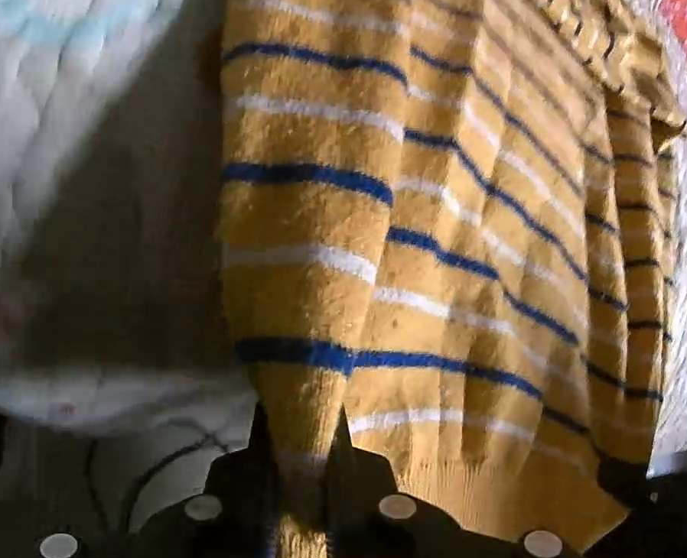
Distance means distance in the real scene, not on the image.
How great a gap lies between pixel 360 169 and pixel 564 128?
17.8cm

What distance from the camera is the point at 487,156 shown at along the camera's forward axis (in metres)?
0.185

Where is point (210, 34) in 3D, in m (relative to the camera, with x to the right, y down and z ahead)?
(-0.046, -0.088, 0.148)

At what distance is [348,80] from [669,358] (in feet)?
1.230

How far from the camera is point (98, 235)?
141 millimetres

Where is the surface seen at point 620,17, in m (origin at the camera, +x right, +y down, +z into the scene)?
(0.246, -0.225, 0.312)

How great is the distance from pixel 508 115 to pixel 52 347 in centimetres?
20.8

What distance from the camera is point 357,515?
72 mm

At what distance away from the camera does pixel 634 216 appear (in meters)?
0.273

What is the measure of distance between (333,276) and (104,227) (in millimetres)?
83

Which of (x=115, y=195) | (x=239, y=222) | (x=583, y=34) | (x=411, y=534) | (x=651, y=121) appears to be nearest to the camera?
(x=411, y=534)

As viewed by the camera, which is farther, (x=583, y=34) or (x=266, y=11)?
(x=583, y=34)

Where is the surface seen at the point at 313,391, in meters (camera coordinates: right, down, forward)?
(-0.006, 0.024, 0.099)

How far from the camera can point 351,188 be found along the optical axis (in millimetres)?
119

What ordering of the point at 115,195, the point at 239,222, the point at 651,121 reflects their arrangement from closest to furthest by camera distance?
the point at 239,222
the point at 115,195
the point at 651,121

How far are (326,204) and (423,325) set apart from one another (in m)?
0.065

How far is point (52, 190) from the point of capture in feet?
0.439

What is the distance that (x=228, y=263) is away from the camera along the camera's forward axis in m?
0.116

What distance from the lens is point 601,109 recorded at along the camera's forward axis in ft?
0.933

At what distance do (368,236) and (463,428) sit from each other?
100 mm

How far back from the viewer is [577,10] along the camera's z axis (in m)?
0.289

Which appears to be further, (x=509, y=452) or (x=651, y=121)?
(x=651, y=121)

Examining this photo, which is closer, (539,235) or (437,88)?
(437,88)
